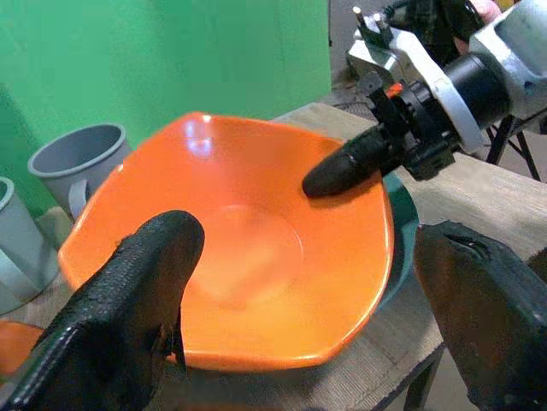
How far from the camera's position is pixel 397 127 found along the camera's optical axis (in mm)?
217

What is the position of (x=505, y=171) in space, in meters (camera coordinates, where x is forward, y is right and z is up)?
(0.351, 0.230, 0.036)

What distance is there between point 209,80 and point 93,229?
27.4cm

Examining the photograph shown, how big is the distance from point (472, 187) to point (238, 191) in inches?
8.90

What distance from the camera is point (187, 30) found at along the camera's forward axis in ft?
1.280

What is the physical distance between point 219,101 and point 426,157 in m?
0.312

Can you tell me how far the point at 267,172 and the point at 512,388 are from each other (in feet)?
0.821

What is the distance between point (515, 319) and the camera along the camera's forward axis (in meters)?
0.061

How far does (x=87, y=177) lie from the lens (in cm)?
28.5

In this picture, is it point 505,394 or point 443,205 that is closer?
point 505,394

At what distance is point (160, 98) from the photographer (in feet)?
1.338

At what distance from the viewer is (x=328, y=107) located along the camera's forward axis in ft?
1.742

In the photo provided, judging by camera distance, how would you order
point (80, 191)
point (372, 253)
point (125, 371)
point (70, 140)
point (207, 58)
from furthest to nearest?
point (207, 58) > point (70, 140) > point (80, 191) > point (372, 253) > point (125, 371)

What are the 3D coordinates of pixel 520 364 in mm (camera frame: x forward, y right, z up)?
(60, 42, -27)

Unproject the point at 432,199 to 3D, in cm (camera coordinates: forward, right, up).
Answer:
(33.2, 14.7, 0.8)

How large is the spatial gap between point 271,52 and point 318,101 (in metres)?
0.121

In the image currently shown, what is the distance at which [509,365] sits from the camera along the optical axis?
0.206 feet

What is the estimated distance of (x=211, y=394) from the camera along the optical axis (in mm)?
217

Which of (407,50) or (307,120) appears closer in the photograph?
(407,50)

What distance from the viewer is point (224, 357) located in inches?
6.05

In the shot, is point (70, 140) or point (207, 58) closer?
point (70, 140)

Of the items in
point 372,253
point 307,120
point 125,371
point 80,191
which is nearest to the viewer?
point 125,371

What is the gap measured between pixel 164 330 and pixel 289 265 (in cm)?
18.9
